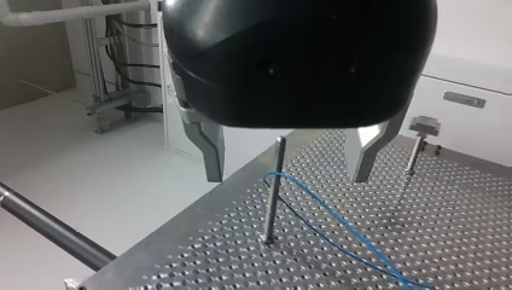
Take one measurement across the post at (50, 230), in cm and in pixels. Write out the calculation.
True size ≈ 2.7 cm
Opposite edges: (46, 237), (57, 220)
Size in the image = sqrt((57 - 46)^2 + (237 - 220)^2) = 20 px
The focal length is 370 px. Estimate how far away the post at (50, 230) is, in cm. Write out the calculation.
Depth = focal length * true size / size in the image = 370 * 2.7 / 20 = 50.0 cm
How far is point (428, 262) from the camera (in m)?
0.487
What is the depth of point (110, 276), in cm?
42.2
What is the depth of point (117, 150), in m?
1.942
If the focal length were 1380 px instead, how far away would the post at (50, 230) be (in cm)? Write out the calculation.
Depth = focal length * true size / size in the image = 1380 * 2.7 / 20 = 186.3 cm
